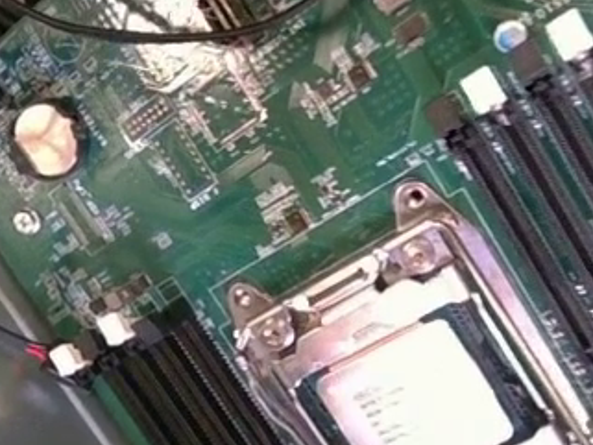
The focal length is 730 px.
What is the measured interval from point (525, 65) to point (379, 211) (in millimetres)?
54

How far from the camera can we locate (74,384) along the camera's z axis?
0.224 m

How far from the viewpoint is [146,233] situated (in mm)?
211

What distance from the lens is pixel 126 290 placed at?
217 millimetres

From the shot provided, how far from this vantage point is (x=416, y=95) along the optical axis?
179mm

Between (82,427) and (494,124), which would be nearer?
(494,124)

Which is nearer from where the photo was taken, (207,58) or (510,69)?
(510,69)

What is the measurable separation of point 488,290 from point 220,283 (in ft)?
0.245

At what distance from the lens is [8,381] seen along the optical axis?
0.209 m

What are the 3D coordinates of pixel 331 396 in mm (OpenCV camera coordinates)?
(10, 48, 197)

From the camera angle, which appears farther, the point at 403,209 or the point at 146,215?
the point at 146,215

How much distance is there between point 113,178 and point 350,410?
0.306 feet

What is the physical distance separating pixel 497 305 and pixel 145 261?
0.101 meters

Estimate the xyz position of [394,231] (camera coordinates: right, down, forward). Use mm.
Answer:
(25, 3, 189)

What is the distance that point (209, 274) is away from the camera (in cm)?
20.8

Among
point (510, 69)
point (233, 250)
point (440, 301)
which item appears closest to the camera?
point (510, 69)

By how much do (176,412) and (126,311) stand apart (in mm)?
34

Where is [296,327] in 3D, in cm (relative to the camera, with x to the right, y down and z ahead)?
(0.0, 2.9, 19.8)

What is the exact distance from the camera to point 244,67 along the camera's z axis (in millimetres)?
190

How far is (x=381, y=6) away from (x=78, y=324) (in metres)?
0.131

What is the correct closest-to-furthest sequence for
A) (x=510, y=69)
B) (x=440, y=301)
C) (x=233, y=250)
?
(x=510, y=69) → (x=440, y=301) → (x=233, y=250)

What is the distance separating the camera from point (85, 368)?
0.210 metres

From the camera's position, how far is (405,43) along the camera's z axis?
17.7cm
